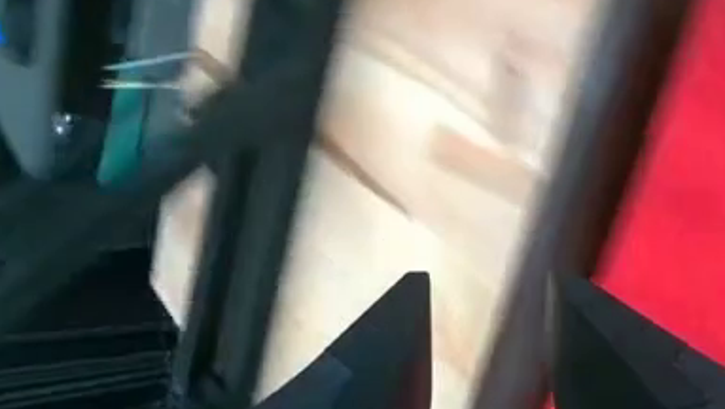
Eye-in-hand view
Question: Guess how far pixel (652,12) is from the lens. Use cm. Return JSON.
Answer: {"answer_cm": 16.4}

Question: What's the depth of pixel (33,288) in this frame? Use cm. Return JSON.
Answer: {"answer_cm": 28.0}

Question: Do you think pixel (534,264) or pixel (275,292) is closer to the camera? Return JSON.
Answer: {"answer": "pixel (534,264)"}

